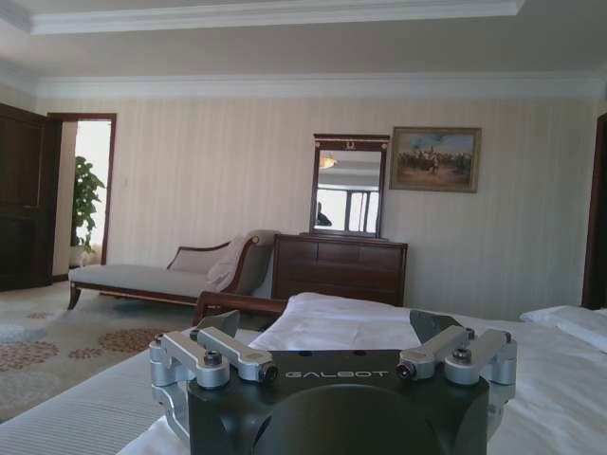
Question: Between the surface at (x=30, y=137) and the surface at (x=383, y=54), what's the distance?
A. 114 cm
B. 709 cm
C. 385 cm
D. 209 cm
Answer: C

Question: What distance is the surface at (x=563, y=209) from the camera at?
A. 329 cm
B. 159 cm
C. 677 cm
Answer: A

Question: If I drew a straight line from the surface at (x=53, y=361) to the surface at (x=312, y=206), how long would it be?
A. 239 cm
B. 115 cm
C. 55 cm
Answer: A

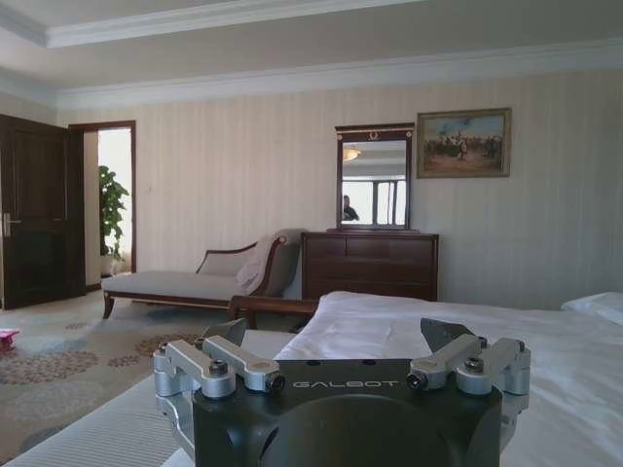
Question: Between the surface at (x=608, y=109) and the surface at (x=217, y=112), what's the distance?
A. 550 cm
B. 358 cm
C. 233 cm
D. 846 cm
Answer: B

Question: What distance is the surface at (x=217, y=112) from the camera at?
A. 402 cm
B. 216 cm
C. 117 cm
D. 63 cm
Answer: A

Question: If I drew a straight line from the surface at (x=30, y=230) to the surface at (x=584, y=17), how long would it be?
A. 537 cm
B. 1028 cm
C. 1965 cm
D. 281 cm
Answer: A

